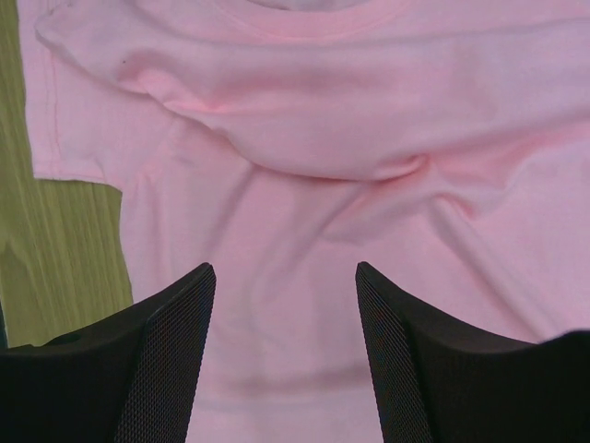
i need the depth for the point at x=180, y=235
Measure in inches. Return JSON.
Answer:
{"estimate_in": 10.1}
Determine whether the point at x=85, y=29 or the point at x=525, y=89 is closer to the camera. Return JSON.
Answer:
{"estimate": "point at x=525, y=89"}
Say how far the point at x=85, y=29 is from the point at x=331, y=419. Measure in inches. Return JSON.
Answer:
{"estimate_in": 12.7}
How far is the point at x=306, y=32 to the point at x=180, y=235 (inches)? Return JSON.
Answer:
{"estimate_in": 6.3}
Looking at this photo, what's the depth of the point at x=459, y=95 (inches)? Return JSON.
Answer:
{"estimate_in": 8.7}
